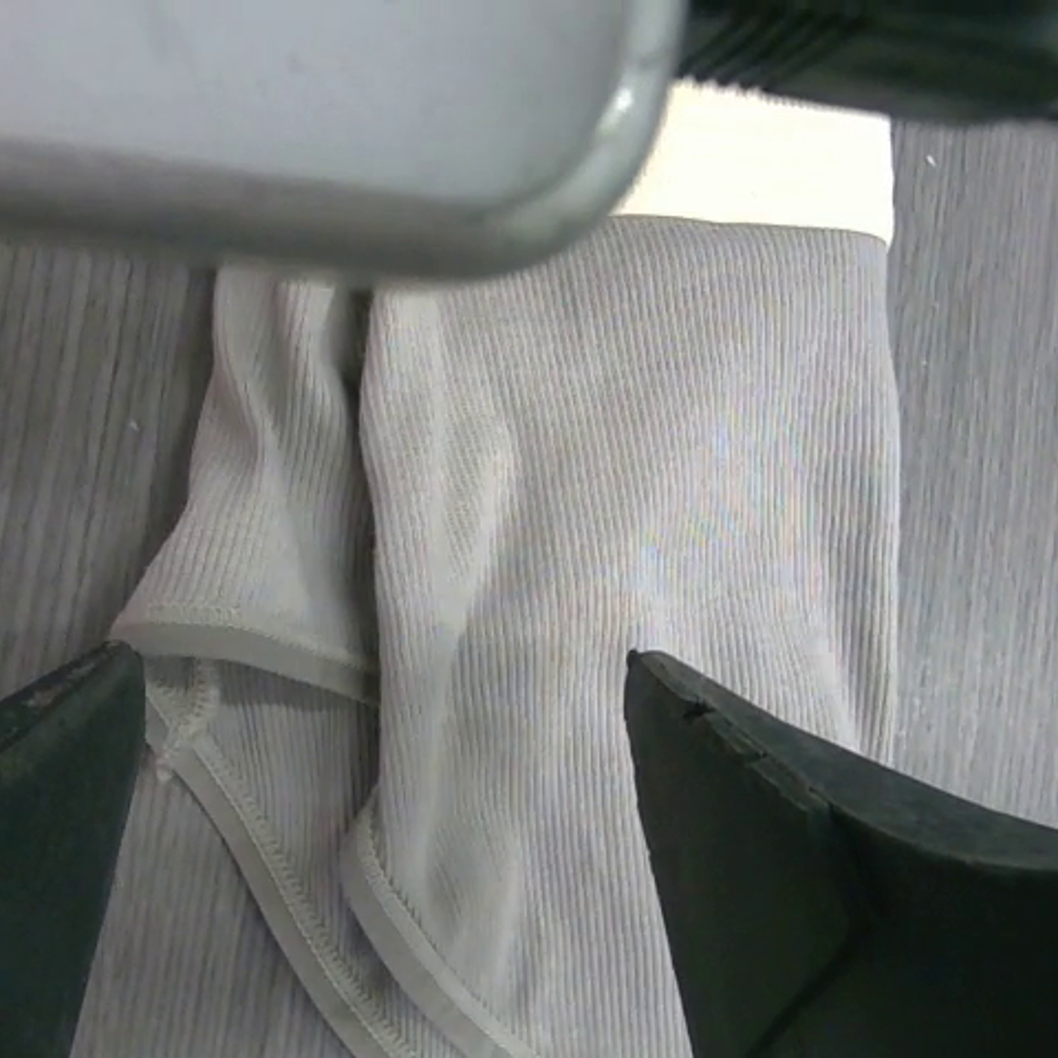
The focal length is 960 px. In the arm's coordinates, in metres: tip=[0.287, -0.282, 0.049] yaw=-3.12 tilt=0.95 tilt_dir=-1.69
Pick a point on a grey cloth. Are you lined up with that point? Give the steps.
Grey cloth: at (547, 468)
Going straight down, the gripper lands at: (351, 639)
Error right in the image ≈ 0.041 m
Error up in the image ≈ 0.034 m
Image right, in the arm's axes = (cos(yaw), sin(yaw)) = (cos(-3.12), sin(-3.12)) = (-1.000, -0.022)
Image up, in the arm's axes = (-sin(yaw), cos(yaw)) = (0.022, -1.000)
Move = error right * image right + error up * image up = 0.041 * (-1.000, -0.022) + 0.034 * (0.022, -1.000) = (-0.040, -0.035) m
Goal = tip + move = (0.287, -0.282) + (-0.040, -0.035) = (0.247, -0.317) m
Distance to move = sqrt((-0.040)^2 + (-0.035)^2) = 0.053 m
Lined up (within 0.02 m)? 0.053 >= 0.02, so no
